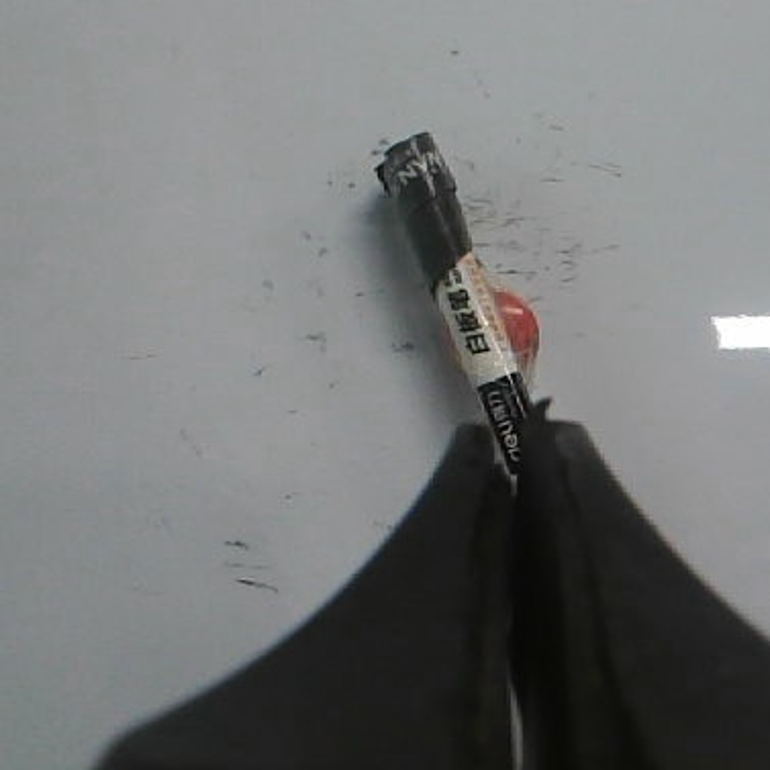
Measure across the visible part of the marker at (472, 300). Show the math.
Real size: about 1.7 cm
Opposite edges: (441, 315), (493, 292)
Size in pixels = sqrt((493 - 441)^2 + (315 - 292)^2) = 57 px
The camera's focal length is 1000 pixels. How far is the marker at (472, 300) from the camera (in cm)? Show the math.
Depth = focal length * real size / size in pixels = 1000 * 1.7 / 57 = 29.8 cm
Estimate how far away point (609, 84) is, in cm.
34.0
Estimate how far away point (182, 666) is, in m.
0.314
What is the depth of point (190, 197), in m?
0.332
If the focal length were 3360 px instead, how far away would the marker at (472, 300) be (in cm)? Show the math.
Depth = focal length * real size / size in pixels = 3360 * 1.7 / 57 = 100.2 cm
